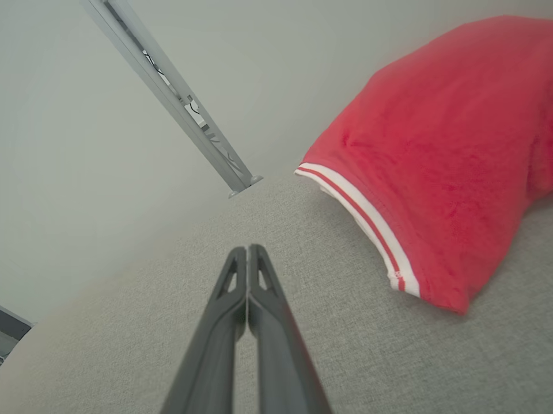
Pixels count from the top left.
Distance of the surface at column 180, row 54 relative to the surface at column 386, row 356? ~27.4 in
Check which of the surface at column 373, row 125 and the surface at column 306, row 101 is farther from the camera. The surface at column 306, row 101.
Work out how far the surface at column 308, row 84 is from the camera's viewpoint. Approximately 27.8 in.
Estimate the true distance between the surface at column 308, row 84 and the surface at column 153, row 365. Roughly 26.0 in.
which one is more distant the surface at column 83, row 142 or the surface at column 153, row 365 I think the surface at column 83, row 142.
